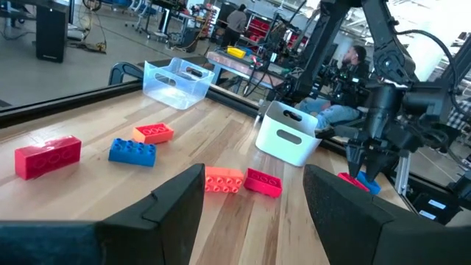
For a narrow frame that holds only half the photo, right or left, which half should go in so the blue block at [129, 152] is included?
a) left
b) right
a)
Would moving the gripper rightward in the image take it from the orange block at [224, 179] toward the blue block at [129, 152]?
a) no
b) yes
a)
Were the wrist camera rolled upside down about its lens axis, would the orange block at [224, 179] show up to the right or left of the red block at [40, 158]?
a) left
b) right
a)
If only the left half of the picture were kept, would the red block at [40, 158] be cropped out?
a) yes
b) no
b)
